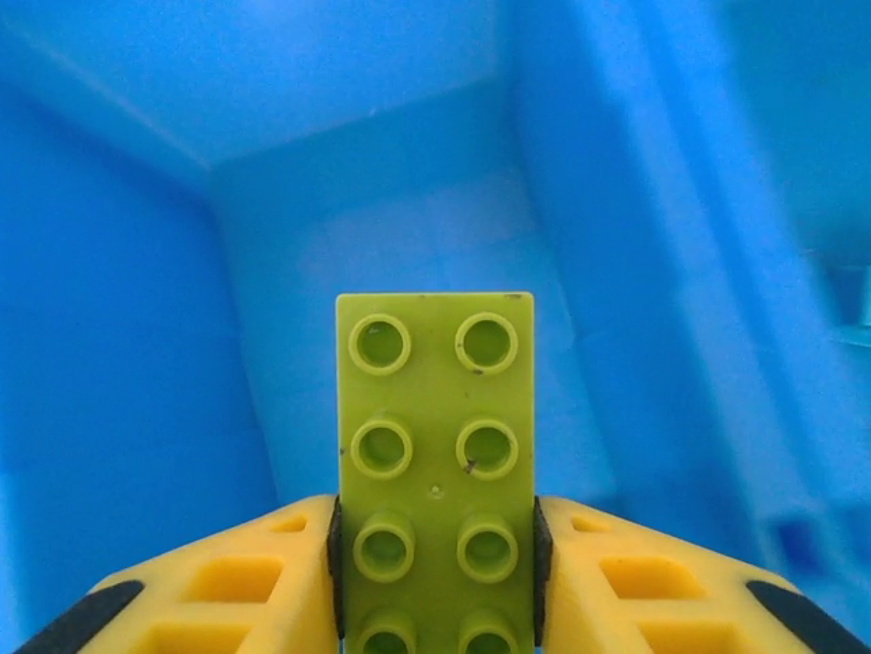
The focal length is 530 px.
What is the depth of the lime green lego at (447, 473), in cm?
8.3
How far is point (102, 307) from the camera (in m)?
0.142
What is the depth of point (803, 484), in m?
0.086
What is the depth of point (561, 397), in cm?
19.7
